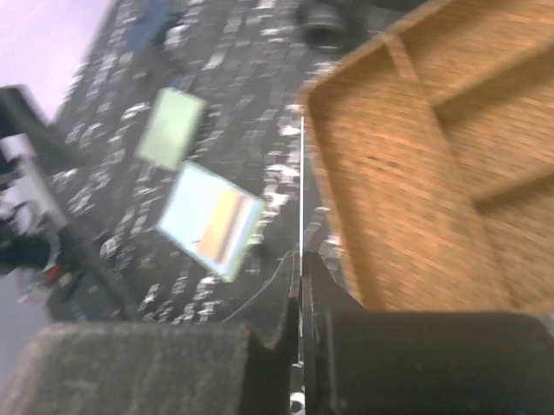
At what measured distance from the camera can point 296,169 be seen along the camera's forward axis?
0.424 m

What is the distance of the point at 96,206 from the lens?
65.2 centimetres

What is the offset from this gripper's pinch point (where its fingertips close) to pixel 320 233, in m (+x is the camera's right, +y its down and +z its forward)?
(0.035, 0.007, 0.240)

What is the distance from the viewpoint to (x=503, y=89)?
0.941 feet

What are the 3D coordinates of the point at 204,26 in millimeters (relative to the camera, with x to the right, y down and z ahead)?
(-108, -275, 580)

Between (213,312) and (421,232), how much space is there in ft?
0.861

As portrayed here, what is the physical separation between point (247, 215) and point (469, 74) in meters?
0.273

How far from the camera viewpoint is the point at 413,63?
1.166ft

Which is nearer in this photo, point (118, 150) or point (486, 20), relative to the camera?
point (486, 20)

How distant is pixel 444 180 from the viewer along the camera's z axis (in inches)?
12.67

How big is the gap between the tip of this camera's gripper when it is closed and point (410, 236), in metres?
0.213

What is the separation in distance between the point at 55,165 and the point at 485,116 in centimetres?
43.8

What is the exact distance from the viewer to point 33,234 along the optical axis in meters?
0.668

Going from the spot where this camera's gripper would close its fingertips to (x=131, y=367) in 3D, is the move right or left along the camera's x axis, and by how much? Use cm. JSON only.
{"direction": "left", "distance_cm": 2.3}

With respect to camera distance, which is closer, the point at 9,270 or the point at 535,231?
the point at 535,231

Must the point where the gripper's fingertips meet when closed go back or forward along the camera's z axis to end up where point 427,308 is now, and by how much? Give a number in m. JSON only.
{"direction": "forward", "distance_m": 0.161}

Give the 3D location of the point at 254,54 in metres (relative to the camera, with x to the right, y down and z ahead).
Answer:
(-0.029, -0.204, 0.503)

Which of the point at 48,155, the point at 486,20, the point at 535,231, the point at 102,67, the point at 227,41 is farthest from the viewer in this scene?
the point at 102,67

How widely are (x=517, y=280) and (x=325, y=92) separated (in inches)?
9.46

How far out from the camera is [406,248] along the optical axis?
0.330m

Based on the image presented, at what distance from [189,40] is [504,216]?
20.41 inches

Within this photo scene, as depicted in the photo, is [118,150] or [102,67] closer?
[118,150]

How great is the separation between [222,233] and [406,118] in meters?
0.247

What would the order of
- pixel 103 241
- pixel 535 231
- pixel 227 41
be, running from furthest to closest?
1. pixel 103 241
2. pixel 227 41
3. pixel 535 231

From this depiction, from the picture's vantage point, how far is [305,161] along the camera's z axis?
0.419 m

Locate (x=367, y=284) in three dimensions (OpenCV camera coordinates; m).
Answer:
(0.077, 0.065, 0.314)

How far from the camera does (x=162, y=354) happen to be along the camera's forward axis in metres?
0.033
